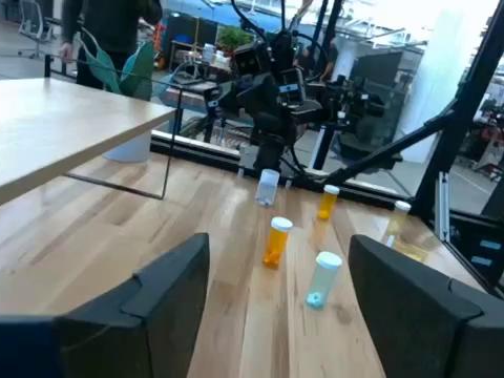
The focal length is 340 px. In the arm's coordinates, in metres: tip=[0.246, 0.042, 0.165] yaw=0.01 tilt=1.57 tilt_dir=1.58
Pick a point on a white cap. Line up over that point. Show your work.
White cap: pixel (329, 260)
Going straight down, the gripper lands: below the image
Gap right in the image: about 0.098 m
Gap up in the image: about 0.225 m
Image right, in the arm's axes = (cos(yaw), sin(yaw)) = (cos(0.01), sin(0.01)) = (1.000, 0.010)
Image up, in the arm's axes = (-sin(yaw), cos(yaw)) = (-0.010, 1.000)
Move = gap right * image right + gap up * image up = 0.098 * (1.000, 0.010) + 0.225 * (-0.010, 1.000) = (0.096, 0.226) m
New position = tip + move = (0.246, 0.042) + (0.096, 0.226) = (0.342, 0.268) m
Distance to move = sqrt(0.096^2 + 0.226^2) = 0.246 m
Lined up before the move (within 0.02 m)? 0.246 >= 0.02, so no
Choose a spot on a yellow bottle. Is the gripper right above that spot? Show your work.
Yellow bottle: pixel (281, 225)
Going straight down, the gripper lands: below the image
Gap right in the image: about 0.051 m
Gap up in the image: about 0.296 m
Image right, in the arm's axes = (cos(yaw), sin(yaw)) = (cos(0.01), sin(0.01)) = (1.000, 0.010)
Image up, in the arm's axes = (-sin(yaw), cos(yaw)) = (-0.010, 1.000)
Move = gap right * image right + gap up * image up = 0.051 * (1.000, 0.010) + 0.296 * (-0.010, 1.000) = (0.048, 0.297) m
New position = tip + move = (0.246, 0.042) + (0.048, 0.297) = (0.294, 0.339) m
Distance to move = sqrt(0.048^2 + 0.297^2) = 0.301 m
Lined up (within 0.02 m)? 0.301 >= 0.02, so no
